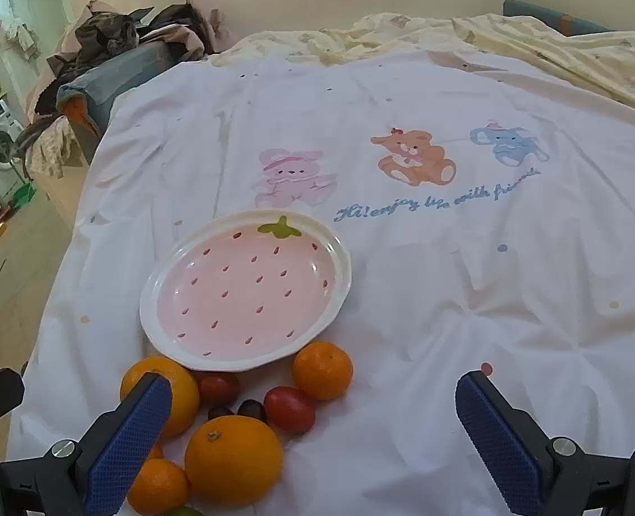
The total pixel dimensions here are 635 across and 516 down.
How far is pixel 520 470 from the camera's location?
0.060 metres

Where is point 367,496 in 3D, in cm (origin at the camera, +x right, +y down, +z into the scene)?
(2.9, 13.7, 16.4)

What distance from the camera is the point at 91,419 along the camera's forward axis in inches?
8.80

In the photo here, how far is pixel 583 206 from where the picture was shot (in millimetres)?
318

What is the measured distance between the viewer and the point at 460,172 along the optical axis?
1.323ft

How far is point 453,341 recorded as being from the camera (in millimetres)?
250

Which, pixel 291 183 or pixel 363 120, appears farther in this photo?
pixel 363 120

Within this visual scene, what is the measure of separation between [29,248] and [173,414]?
73.24 inches

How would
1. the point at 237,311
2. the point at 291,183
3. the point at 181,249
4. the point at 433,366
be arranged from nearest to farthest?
the point at 433,366 < the point at 237,311 < the point at 181,249 < the point at 291,183

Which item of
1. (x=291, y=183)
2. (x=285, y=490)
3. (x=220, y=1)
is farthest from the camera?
(x=220, y=1)

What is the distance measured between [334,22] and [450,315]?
1616 mm

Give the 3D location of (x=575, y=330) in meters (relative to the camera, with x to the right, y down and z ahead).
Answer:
(0.222, 0.058, 0.232)

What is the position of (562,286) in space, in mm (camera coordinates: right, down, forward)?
(226, 23, 260)

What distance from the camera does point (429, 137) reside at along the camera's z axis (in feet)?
1.544

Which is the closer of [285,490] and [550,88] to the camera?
[285,490]

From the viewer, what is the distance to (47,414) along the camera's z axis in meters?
0.218

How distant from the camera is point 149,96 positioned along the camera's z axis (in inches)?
23.72

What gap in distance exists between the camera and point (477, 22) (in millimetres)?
981

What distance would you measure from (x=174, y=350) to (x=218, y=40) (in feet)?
4.771

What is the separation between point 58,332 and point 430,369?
354mm

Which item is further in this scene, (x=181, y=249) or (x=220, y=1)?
(x=220, y=1)

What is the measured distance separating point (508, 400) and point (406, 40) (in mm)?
1128

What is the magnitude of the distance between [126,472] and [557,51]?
1127 millimetres
